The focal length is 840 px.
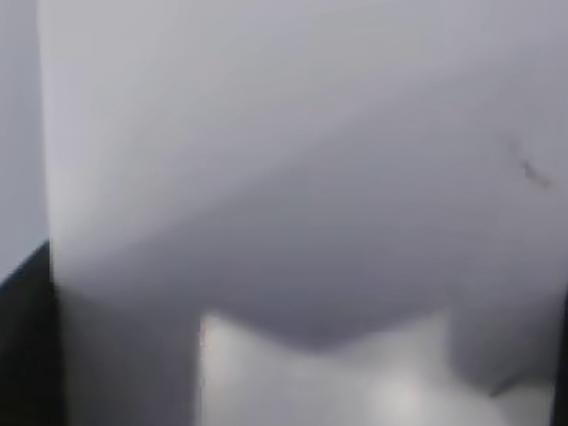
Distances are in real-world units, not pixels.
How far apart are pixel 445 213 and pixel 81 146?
1.67 inches

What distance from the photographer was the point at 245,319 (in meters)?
0.102

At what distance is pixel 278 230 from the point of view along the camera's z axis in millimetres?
98

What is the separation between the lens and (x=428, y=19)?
9.0 cm

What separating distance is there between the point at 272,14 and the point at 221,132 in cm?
1.5

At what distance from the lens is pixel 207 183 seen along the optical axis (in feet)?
0.318

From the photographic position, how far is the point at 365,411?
0.105 meters

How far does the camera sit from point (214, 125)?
0.310ft

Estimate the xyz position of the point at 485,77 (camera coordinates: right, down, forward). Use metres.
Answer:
(0.022, -0.015, 0.092)

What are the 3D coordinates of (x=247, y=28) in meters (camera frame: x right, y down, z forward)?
(-0.004, -0.020, 0.091)

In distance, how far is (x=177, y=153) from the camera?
0.096 meters

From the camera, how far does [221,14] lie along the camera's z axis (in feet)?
0.297

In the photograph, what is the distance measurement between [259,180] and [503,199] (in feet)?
0.093

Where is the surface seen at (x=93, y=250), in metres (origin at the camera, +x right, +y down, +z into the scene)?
(-0.022, 0.004, 0.101)

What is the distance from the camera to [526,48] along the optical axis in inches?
3.57

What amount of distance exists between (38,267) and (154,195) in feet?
0.062

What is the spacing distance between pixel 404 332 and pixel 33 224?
14.9cm
